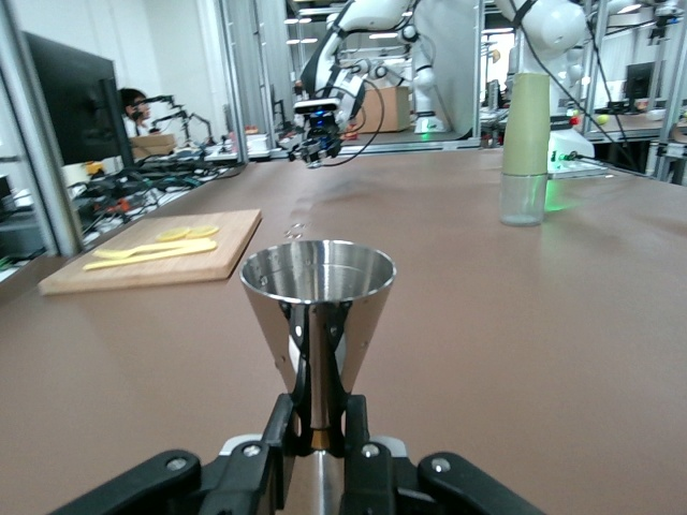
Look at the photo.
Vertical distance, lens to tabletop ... 196 mm
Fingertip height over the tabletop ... 82 mm
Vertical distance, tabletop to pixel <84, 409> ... 0 mm
